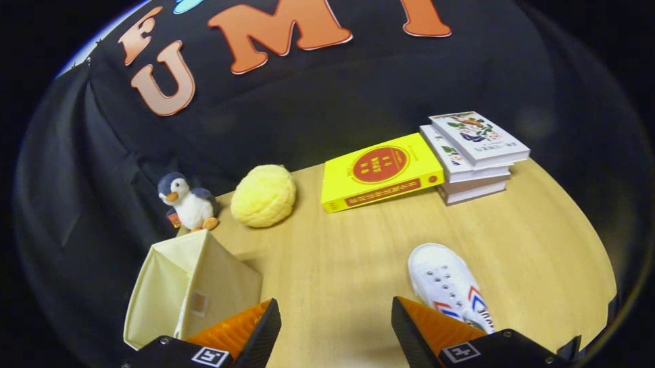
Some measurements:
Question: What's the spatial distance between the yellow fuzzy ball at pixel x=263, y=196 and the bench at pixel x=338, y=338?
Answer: 35.7 centimeters.

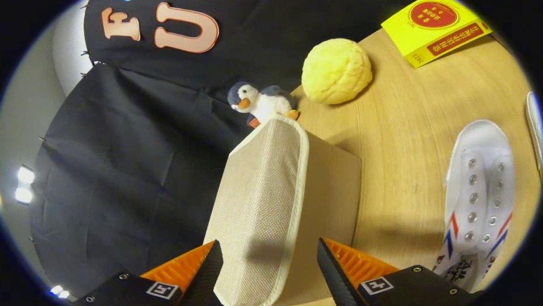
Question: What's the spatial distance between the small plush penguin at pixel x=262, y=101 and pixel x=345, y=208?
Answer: 43.1 centimeters.

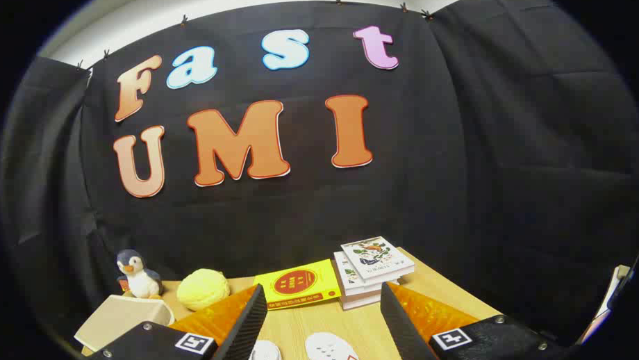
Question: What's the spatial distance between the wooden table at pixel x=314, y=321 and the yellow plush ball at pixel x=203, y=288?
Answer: 32.5 centimeters.

